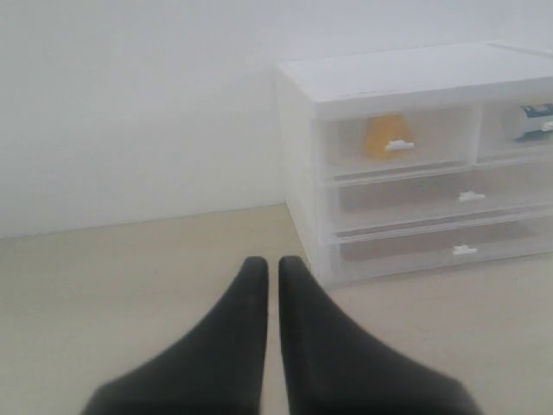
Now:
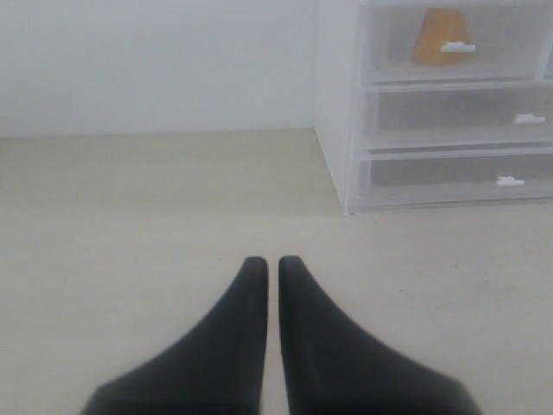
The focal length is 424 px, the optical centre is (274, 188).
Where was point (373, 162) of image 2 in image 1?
[341, 245]
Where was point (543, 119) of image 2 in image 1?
[483, 196]
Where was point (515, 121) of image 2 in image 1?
[459, 199]
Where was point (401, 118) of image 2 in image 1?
[360, 204]
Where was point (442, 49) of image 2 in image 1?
[386, 148]
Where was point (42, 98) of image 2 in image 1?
[27, 199]
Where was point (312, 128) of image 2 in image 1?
[285, 203]
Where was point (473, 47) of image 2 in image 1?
[412, 144]
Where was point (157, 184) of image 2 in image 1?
[142, 277]
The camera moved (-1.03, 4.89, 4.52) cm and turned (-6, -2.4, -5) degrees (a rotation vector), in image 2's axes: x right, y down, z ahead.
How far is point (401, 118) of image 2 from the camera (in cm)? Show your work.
In image 1: (360, 204)
Lens distortion: small
Without the rotation = (360, 204) rotated by (6, 2.4, 5) degrees = (379, 168)
Disparity in y = 168 − 118 = 50 px
Pixels from centre = 168 − 188 = -20 px
Depth = (focal length × move down − pixels from centre × move ahead) ÷ disparity = (424 × 4.89 − (-20) × 4.52) ÷ 50 = (2073.36 − (-90.4)) ÷ 50 = 2163.76 ÷ 50 = 43.3 cm
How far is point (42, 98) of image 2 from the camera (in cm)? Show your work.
In image 1: (27, 199)
Lens distortion: small
Without the rotation = (27, 199) rotated by (6, 2.4, 5) degrees = (51, 134)
Disparity in y = 134 − 98 = 36 px
Pixels from centre = 134 − 188 = -54 px
Depth = (focal length × move down − pixels from centre × move ahead) ÷ disparity = (424 × 4.89 − (-54) × 4.52) ÷ 36 = (2073.36 − (-244.08)) ÷ 36 = 2317.44 ÷ 36 = 64.4 cm
